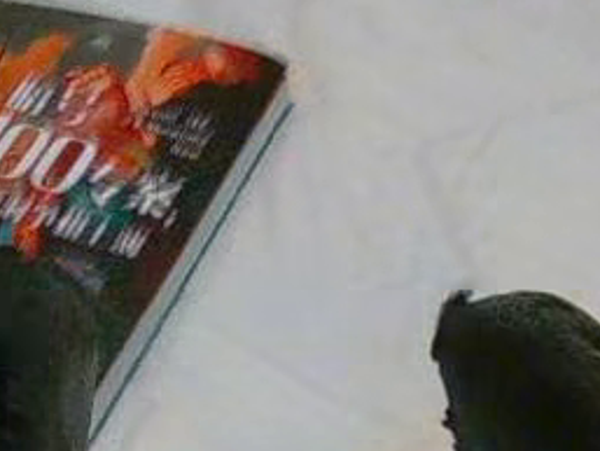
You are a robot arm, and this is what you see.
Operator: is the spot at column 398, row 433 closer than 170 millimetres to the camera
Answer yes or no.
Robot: No.
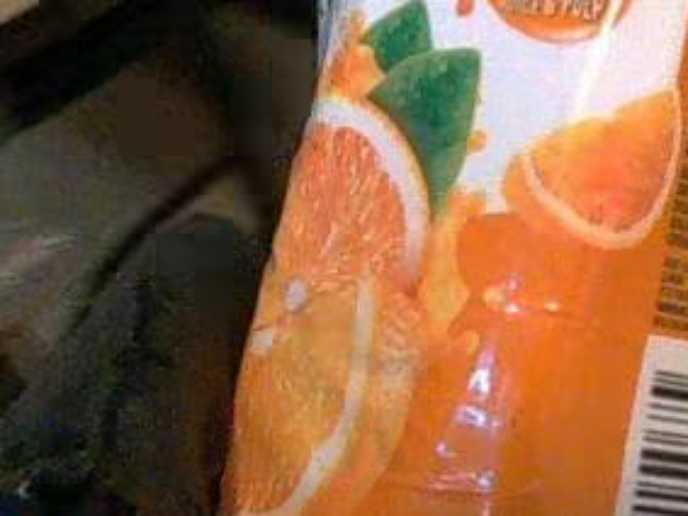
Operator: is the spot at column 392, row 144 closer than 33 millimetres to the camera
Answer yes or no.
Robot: No.
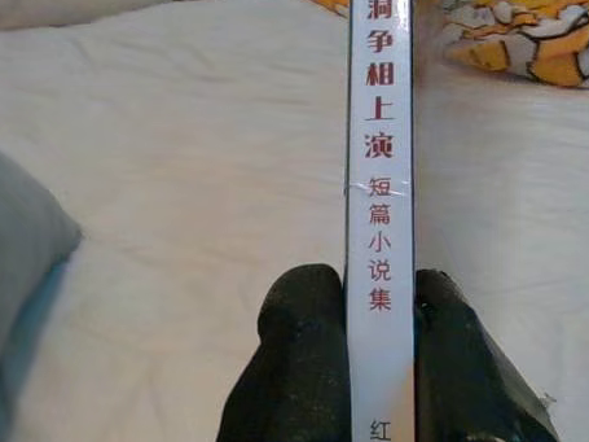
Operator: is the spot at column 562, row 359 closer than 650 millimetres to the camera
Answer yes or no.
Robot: Yes.
